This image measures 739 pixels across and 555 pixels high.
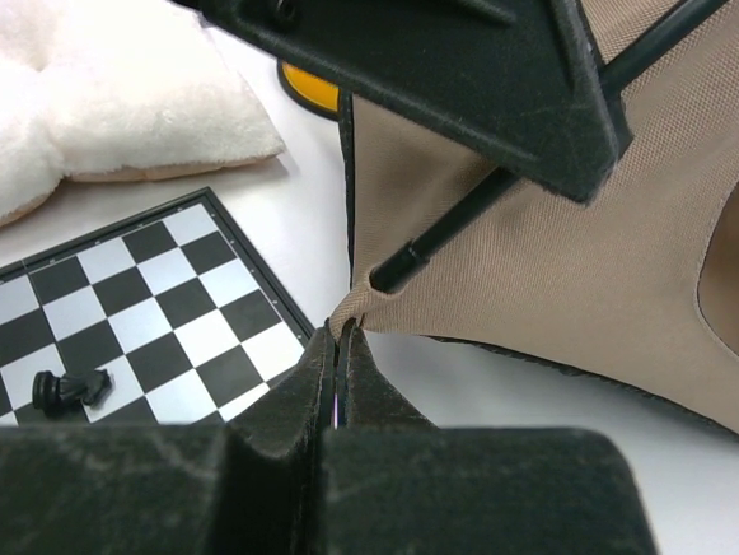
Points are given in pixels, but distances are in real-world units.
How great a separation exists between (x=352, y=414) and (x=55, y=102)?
426 mm

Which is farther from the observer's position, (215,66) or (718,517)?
(215,66)

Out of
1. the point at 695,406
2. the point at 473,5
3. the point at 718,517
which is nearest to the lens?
the point at 473,5

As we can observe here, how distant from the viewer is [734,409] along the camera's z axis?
0.949 ft

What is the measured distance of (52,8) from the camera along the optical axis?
0.485m

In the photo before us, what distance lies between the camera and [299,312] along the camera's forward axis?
37.9 centimetres

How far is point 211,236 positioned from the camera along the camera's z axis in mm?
415

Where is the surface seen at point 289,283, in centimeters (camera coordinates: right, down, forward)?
(-6.4, 0.5, 40.0)

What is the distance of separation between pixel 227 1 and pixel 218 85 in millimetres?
390

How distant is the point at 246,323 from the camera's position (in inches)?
14.50

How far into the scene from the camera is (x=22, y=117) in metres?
0.378

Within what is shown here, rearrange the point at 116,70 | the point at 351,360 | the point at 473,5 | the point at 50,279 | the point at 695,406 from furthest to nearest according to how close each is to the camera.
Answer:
the point at 116,70
the point at 50,279
the point at 695,406
the point at 351,360
the point at 473,5

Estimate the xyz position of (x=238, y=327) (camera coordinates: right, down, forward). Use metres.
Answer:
(-0.096, 0.037, 0.366)

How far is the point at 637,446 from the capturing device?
35.7 cm

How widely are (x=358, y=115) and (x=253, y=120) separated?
1.081 feet

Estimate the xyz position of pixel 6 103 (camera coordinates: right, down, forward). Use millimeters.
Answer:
(-286, -137, 384)

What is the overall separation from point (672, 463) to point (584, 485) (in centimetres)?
39.5

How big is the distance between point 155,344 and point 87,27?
33.3cm

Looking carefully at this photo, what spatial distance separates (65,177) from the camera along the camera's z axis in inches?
17.38

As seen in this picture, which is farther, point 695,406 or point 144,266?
point 144,266

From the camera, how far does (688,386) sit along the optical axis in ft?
0.863

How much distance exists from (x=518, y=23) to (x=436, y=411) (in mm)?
301

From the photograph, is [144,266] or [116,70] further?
[116,70]
